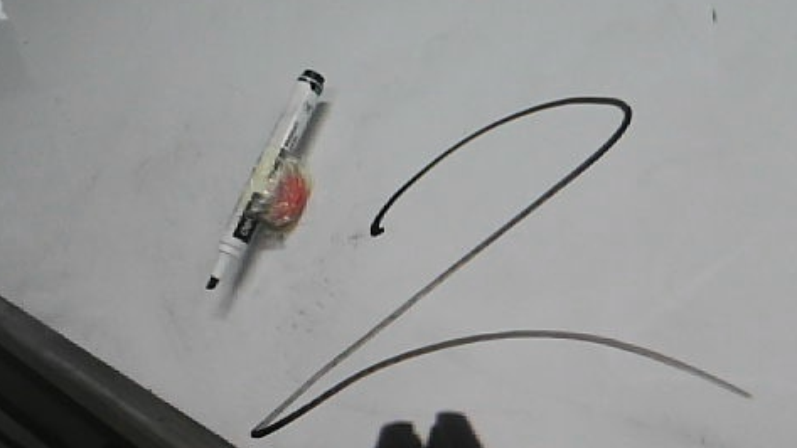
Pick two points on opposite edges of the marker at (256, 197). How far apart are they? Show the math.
True size ≈ 13.7 cm
Endpoints: (213, 289), (315, 73)
Apparent size = √((315 − 213)² + (289 − 73)²) = 239 px
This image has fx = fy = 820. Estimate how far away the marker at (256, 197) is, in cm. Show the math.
Distance = focal length × true size / apparent size = 820 × 13.7 / 239 = 47.0 cm
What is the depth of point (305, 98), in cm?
47.5
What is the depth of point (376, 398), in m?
0.381
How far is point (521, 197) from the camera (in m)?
0.383
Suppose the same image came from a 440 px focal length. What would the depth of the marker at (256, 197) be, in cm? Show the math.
Distance = focal length × true size / apparent size = 440 × 13.7 / 239 = 25.2 cm
